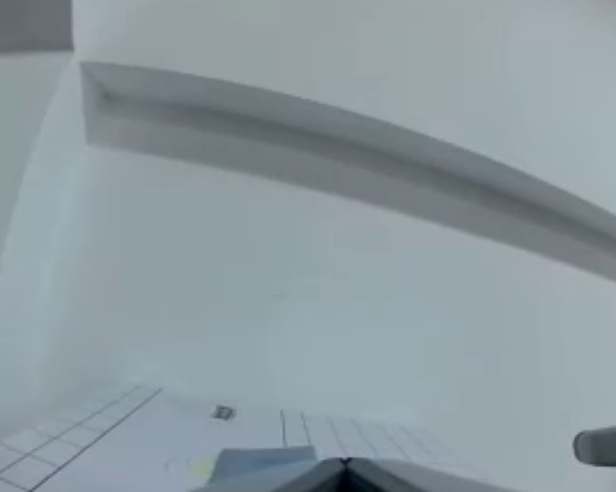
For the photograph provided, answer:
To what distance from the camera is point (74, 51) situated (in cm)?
72.4

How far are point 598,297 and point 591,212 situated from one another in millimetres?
335

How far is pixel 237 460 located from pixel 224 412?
0.792 feet

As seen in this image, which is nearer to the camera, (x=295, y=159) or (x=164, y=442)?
(x=164, y=442)

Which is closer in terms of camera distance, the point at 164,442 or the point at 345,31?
the point at 164,442

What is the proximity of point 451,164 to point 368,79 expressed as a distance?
12.70 inches

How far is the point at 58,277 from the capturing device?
2.659ft

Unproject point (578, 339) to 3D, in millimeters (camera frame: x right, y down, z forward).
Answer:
(922, 298, 948)

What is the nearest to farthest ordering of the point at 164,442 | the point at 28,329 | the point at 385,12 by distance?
the point at 164,442
the point at 28,329
the point at 385,12

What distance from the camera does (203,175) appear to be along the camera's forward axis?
35.36 inches

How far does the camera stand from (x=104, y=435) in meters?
0.466

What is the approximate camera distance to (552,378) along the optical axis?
2.994 ft

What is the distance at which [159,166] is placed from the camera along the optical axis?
89.1 centimetres

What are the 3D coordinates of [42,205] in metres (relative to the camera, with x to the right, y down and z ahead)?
(-0.622, -0.109, 0.733)

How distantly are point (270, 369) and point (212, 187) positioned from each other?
1.589 ft

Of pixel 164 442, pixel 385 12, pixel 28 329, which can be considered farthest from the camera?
pixel 385 12

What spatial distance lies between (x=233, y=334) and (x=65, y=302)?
1.466ft

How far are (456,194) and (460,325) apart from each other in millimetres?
388

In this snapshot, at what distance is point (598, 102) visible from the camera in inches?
36.25

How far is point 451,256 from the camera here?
938 millimetres

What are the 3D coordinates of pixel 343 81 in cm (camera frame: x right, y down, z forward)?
(7.8, -39.5, 80.5)

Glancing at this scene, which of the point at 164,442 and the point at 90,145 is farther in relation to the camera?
the point at 90,145

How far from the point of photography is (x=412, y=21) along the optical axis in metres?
0.864
